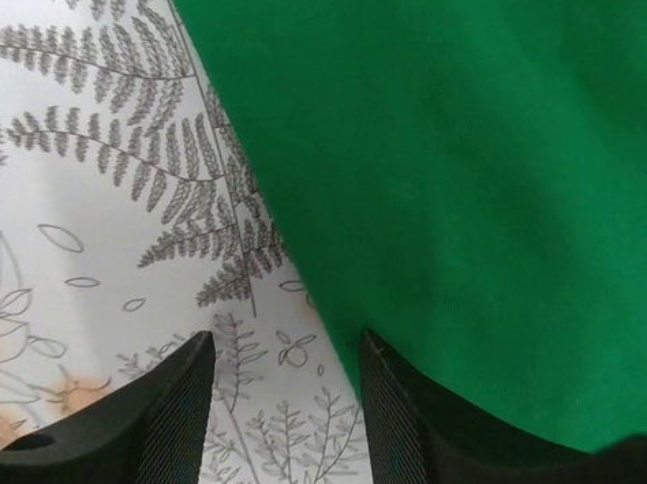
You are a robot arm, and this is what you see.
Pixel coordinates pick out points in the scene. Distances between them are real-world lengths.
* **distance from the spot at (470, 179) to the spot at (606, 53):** 42mm
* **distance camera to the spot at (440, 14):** 126mm
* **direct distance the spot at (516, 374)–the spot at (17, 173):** 149mm
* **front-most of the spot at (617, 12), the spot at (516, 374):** the spot at (617, 12)
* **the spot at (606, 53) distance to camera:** 132mm
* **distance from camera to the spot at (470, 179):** 140mm
